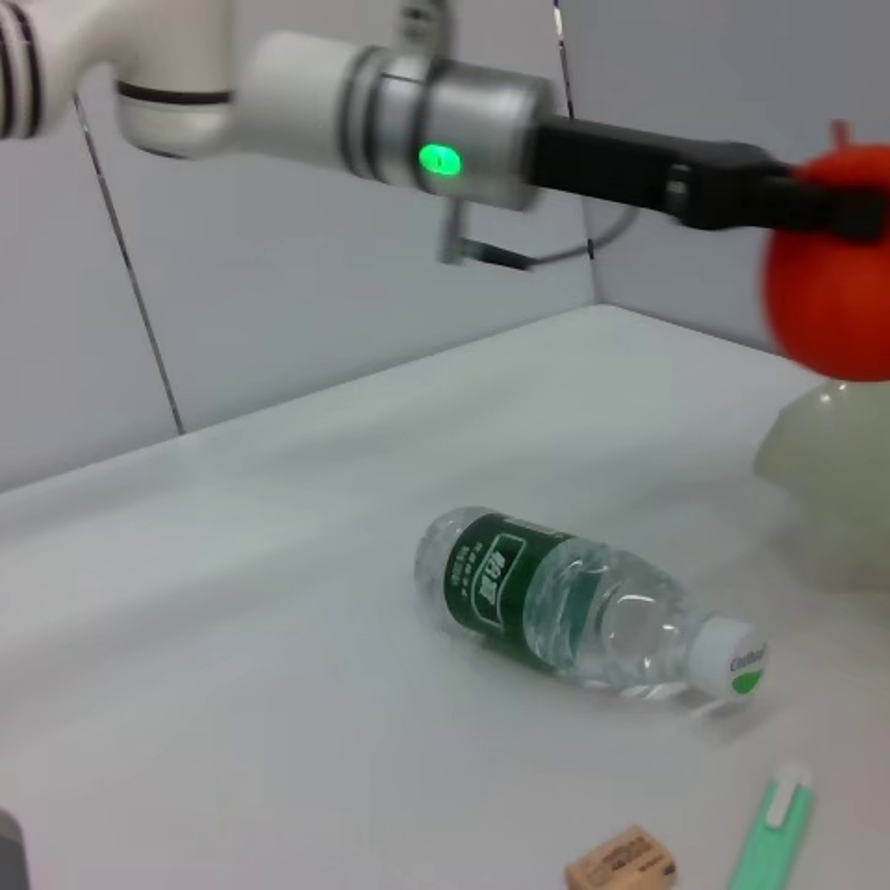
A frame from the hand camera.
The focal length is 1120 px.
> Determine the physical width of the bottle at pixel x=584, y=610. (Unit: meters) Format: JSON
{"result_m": 0.064}
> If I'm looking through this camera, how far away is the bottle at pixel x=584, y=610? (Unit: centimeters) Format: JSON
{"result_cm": 48.3}
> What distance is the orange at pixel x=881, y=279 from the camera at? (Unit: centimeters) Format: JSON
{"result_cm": 43.4}
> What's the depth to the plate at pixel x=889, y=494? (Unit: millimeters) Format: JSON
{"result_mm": 605}
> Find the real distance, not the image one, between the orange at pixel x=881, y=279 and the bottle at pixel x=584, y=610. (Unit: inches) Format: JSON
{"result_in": 7.1}
